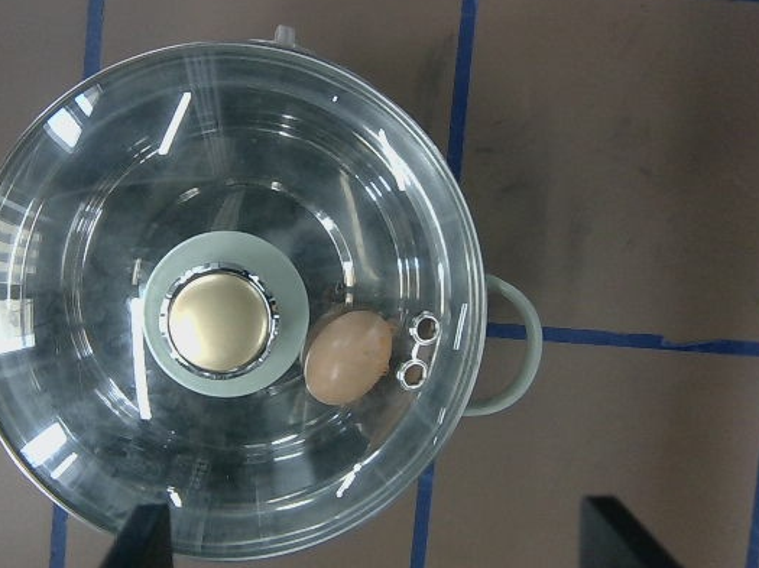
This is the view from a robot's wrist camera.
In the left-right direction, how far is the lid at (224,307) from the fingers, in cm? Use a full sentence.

The left-right offset of the lid at (224,307) with respect to the end effector is 5 cm left.

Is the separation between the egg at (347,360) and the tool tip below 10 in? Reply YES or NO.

YES

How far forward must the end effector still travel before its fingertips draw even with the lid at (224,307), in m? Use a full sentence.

Counting only the direction the gripper points, the lid at (224,307) is ahead of the jaw tips by 0.09 m.

